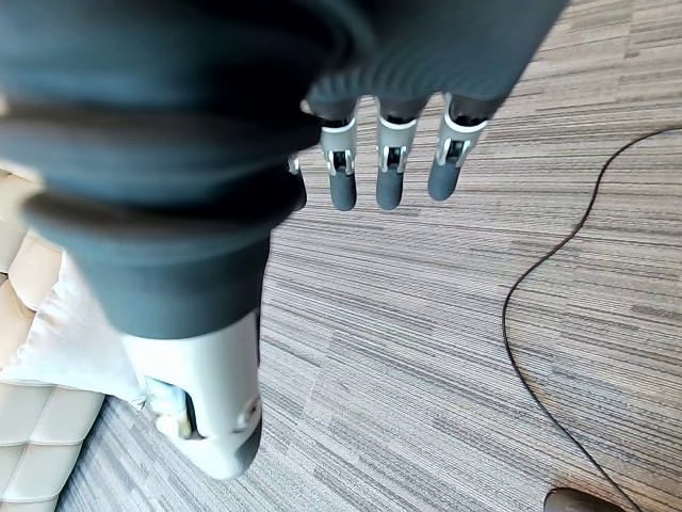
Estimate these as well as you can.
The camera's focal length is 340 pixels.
Which is at a greater distance from the camera, the point at x=467, y=384 or the point at x=229, y=457? -> The point at x=467, y=384.
Need the closer of the point at x=542, y=436 and the point at x=288, y=326 to the camera. -> The point at x=542, y=436.
Need depth of the point at x=558, y=116 from the camera. -> 677 mm.
distance the point at x=542, y=436 and the point at x=494, y=481 -> 104 mm.
Please tell me the depth of the point at x=494, y=481 as seen from the camera. -> 538 mm.
